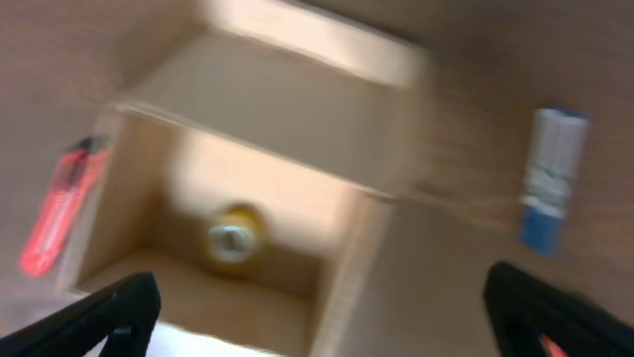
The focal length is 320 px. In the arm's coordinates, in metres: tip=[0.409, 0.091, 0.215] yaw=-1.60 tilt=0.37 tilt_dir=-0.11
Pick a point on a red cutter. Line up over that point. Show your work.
Red cutter: at (80, 167)
Where the gripper would land: (308, 197)
Offset right in the picture: about -0.223 m
Offset up in the picture: about 0.029 m
Picture right, in the arm's axes = (cos(yaw), sin(yaw)) = (cos(-1.60), sin(-1.60)) = (-0.029, -1.000)
Picture up, in the arm's axes = (-sin(yaw), cos(yaw)) = (1.000, -0.029)
Move = offset right * picture right + offset up * picture up = -0.223 * (-0.029, -1.000) + 0.029 * (1.000, -0.029) = (0.035, 0.222) m
New position = tip + move = (0.409, 0.091) + (0.035, 0.222) = (0.444, 0.313) m
Distance to move = sqrt(0.035^2 + 0.222^2) = 0.225 m
Lined up already (within 0.02 m)? 0.225 >= 0.02, so no
